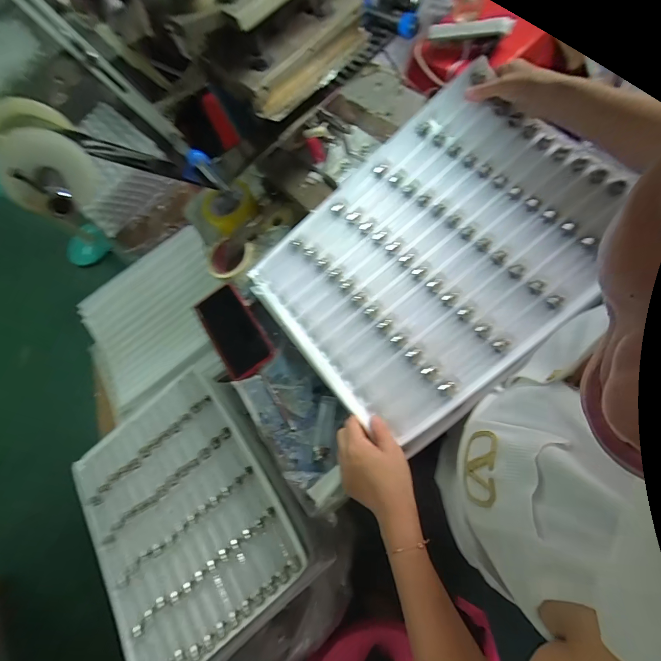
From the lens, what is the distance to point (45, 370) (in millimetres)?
1287

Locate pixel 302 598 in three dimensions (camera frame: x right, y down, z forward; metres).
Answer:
(-0.054, 0.523, 0.670)

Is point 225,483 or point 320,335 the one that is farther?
point 225,483

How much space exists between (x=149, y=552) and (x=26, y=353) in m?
1.047

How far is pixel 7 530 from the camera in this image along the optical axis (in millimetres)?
1190

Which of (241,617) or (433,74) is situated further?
(433,74)

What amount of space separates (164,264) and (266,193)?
18.41 inches

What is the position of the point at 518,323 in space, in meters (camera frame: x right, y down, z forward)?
(0.229, -0.008, 0.419)

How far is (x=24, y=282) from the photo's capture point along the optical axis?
3.949ft

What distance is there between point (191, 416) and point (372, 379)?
45.6 cm

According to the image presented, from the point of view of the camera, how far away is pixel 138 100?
1.537 feet

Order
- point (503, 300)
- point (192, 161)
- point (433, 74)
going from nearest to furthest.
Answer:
point (503, 300) < point (192, 161) < point (433, 74)

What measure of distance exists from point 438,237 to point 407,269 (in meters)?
0.063

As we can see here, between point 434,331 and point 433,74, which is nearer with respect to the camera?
point 434,331

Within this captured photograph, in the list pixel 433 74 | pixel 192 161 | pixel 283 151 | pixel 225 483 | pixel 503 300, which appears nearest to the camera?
pixel 503 300

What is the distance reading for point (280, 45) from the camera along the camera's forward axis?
401 mm

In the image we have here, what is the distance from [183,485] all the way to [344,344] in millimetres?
462

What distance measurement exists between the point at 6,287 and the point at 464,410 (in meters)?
1.519

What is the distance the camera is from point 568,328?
34.3 centimetres

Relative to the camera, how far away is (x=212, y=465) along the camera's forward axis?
668 mm

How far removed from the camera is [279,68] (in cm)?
41.2

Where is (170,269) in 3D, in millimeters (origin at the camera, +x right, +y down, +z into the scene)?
(-462, -176, 993)

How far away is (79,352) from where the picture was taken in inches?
52.20
